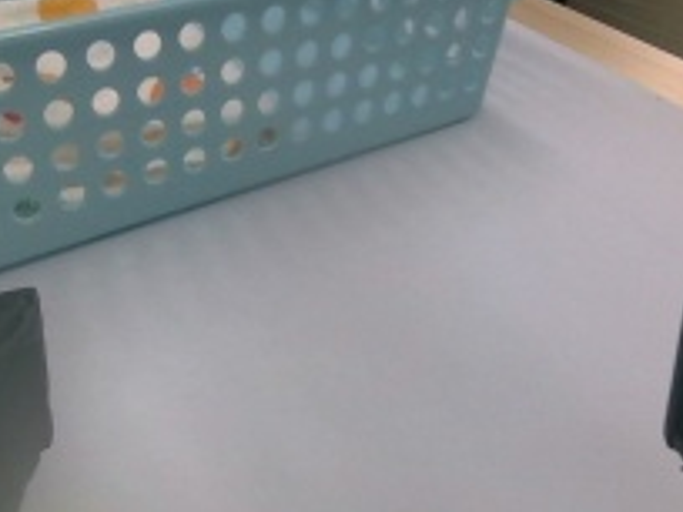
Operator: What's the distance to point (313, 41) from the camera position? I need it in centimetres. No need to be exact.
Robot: 26 cm
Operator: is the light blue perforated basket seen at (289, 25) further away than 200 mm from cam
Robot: yes
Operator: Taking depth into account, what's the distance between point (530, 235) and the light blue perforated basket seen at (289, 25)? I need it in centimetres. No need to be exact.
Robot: 12 cm
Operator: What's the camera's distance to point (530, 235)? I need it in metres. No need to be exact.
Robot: 0.28 m
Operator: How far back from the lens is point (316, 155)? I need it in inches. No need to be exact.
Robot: 11 in
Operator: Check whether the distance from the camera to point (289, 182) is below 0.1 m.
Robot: no
